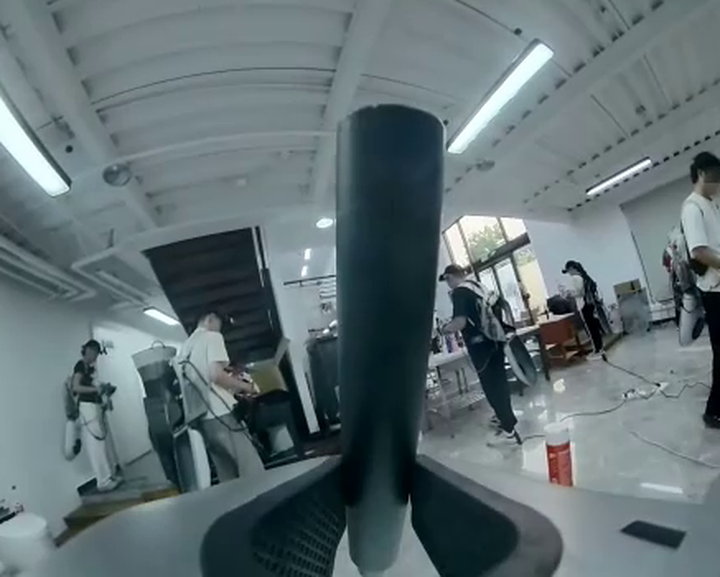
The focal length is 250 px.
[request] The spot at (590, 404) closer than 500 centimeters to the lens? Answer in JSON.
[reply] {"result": true}
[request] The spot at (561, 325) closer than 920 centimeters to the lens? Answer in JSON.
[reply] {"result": true}
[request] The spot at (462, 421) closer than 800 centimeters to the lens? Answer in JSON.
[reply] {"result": true}
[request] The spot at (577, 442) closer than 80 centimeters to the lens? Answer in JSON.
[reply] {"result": false}
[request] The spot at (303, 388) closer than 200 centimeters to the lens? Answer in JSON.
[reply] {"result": false}
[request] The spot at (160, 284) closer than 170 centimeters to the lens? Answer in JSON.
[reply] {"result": false}
